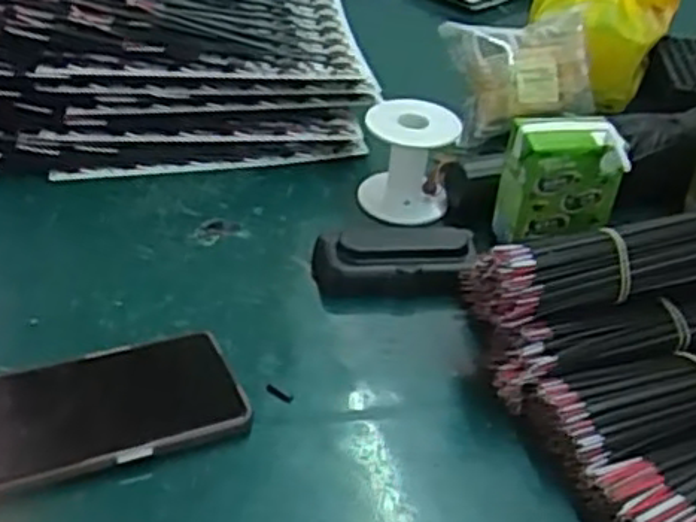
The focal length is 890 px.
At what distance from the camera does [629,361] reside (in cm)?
47.9

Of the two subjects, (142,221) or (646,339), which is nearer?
(646,339)

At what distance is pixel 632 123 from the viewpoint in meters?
0.630

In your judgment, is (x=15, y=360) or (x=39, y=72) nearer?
(x=15, y=360)

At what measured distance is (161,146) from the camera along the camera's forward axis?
0.656 metres

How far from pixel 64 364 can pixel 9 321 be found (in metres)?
0.064

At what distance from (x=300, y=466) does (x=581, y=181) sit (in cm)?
25.5

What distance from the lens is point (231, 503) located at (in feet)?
1.392

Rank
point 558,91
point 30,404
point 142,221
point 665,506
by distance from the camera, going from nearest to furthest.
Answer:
point 665,506
point 30,404
point 142,221
point 558,91

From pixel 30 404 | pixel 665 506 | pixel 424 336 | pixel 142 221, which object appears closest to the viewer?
pixel 665 506

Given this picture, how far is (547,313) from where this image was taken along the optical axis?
0.478 metres

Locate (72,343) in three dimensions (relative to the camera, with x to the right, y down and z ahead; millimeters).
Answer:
(-154, 46, 498)

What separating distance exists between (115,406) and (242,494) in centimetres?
8.2

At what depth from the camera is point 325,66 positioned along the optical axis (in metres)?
0.658

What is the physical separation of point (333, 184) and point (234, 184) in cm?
7.2

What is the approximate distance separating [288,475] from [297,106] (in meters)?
0.322

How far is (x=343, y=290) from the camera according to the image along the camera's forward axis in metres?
0.555

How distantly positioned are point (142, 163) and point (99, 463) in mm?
278

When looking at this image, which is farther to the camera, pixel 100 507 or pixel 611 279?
pixel 611 279

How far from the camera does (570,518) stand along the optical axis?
43.6 cm

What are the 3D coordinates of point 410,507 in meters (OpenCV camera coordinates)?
(0.030, 0.118, 0.427)

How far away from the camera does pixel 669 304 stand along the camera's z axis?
49.2 centimetres

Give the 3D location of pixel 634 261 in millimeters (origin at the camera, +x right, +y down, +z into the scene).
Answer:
(154, 0, 485)
